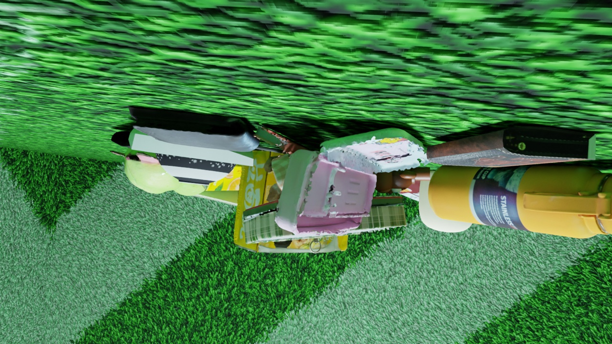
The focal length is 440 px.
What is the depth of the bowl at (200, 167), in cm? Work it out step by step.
Endpoints: (156, 155), (235, 166)
Physical size ≈ 11.4 cm
Size in pixels = √((235 − 156)² + (166 − 155)²) = 80 px
Distance = focal length × physical size / size in pixels = 440 × 11.4 / 80 = 62.7 cm
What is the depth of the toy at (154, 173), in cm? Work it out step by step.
Endpoints: (110, 151), (197, 194)
Physical size ≈ 18.1 cm
Size in pixels = √((197 − 110)² + (194 − 151)²) = 97 px
Distance = focal length × physical size / size in pixels = 440 × 18.1 / 97 = 82.1 cm
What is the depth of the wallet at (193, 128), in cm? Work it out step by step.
Endpoints: (133, 125), (259, 140)
Physical size ≈ 12.8 cm
Size in pixels = √((259 − 133)² + (140 − 125)²) = 127 px
Distance = focal length × physical size / size in pixels = 440 × 12.8 / 127 = 44.3 cm
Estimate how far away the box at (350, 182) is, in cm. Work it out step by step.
Endpoints: (282, 193), (428, 162)
Physical size ≈ 15.2 cm
Size in pixels = √((428 − 282)² + (193 − 162)²) = 149 px
Distance = focal length × physical size / size in pixels = 440 × 15.2 / 149 = 44.9 cm
